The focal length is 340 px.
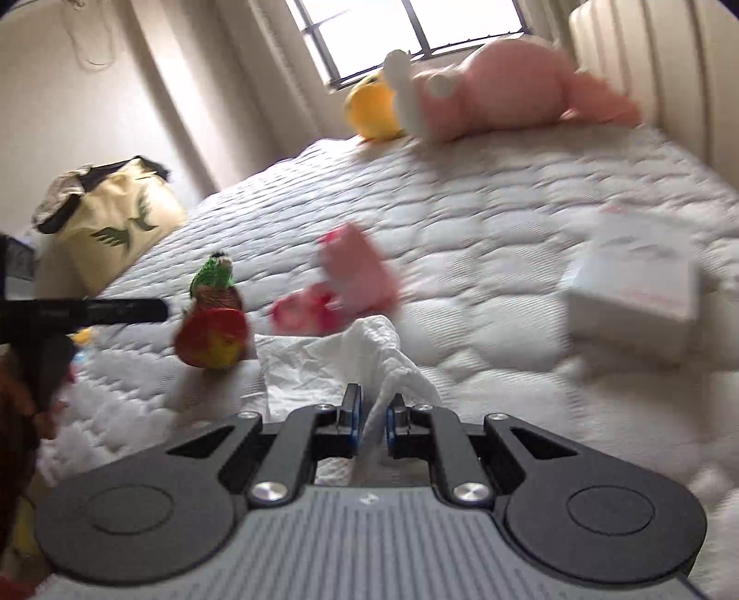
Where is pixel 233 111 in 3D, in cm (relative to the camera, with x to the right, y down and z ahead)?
(-89.4, -130.5, 187.2)

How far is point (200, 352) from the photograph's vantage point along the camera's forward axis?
272mm

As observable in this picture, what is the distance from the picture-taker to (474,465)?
0.212ft

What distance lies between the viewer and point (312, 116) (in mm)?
2048

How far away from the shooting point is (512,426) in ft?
0.263

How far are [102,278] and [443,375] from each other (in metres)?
1.335

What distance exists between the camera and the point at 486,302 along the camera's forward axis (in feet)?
0.776

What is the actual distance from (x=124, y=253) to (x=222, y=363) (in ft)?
3.647

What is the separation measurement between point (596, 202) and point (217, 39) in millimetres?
2574

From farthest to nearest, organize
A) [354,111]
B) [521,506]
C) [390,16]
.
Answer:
1. [390,16]
2. [354,111]
3. [521,506]

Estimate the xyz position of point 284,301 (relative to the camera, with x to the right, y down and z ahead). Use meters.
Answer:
(-0.071, -0.007, 0.281)

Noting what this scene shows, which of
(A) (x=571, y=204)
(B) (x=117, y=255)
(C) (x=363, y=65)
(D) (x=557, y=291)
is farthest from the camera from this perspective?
(C) (x=363, y=65)

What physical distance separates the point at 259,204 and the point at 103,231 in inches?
26.17

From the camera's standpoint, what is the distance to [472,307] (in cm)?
23.8

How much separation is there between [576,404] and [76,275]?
162.5cm

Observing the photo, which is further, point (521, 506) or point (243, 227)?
point (243, 227)

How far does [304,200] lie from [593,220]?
0.562 m

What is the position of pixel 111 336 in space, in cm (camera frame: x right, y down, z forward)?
(-49.1, 5.0, 51.8)

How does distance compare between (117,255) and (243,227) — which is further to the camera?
(117,255)

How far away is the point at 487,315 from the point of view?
22.4 centimetres

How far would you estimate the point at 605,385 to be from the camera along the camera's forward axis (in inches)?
5.74

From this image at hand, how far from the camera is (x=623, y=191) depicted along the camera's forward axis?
0.907 ft

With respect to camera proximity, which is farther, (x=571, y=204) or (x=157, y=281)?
(x=157, y=281)
